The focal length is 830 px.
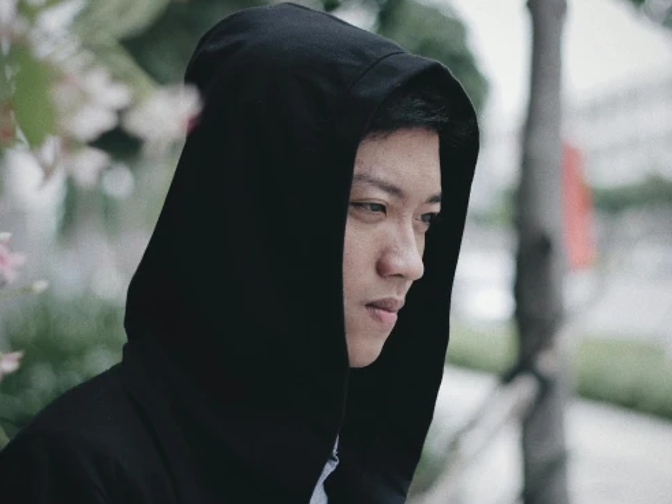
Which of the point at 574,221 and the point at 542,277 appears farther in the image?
the point at 574,221

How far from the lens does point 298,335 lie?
101 cm

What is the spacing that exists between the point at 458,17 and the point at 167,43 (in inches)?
140

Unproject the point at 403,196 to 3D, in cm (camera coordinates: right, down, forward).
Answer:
(9, -8, 110)

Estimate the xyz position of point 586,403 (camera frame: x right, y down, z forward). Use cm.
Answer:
(256, 154, 836)

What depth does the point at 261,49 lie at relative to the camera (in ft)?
3.44

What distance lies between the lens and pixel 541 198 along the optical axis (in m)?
2.83

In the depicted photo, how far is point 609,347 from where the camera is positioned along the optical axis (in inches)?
414

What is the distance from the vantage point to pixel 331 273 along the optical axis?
3.32 ft

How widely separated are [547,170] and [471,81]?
279 inches

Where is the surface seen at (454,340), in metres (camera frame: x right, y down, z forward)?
(1.67, 1.25, 11.67)

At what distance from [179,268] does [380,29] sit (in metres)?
8.82

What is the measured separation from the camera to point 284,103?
101cm

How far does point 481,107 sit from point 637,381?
11.6 feet

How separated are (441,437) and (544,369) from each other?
2.78m

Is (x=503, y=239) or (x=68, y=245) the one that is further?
(x=503, y=239)

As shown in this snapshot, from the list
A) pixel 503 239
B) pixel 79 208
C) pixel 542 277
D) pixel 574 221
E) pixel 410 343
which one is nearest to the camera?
pixel 410 343

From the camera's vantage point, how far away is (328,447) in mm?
1009

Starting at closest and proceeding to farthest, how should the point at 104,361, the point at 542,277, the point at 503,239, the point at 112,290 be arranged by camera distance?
the point at 542,277
the point at 104,361
the point at 112,290
the point at 503,239

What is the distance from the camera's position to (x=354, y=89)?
3.34 feet

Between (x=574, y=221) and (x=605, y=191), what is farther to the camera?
(x=605, y=191)

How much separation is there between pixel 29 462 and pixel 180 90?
0.54 metres

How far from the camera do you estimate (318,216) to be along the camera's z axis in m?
1.01
